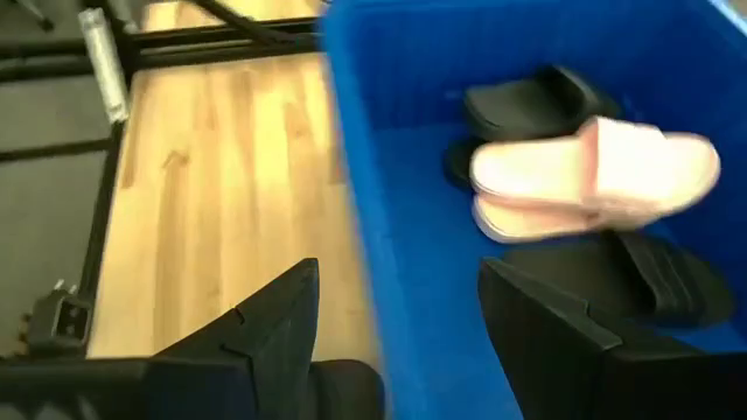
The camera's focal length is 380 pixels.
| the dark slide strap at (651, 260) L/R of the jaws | right |
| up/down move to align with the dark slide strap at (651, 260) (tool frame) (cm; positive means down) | 15 |
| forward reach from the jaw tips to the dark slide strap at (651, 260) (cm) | 28 |
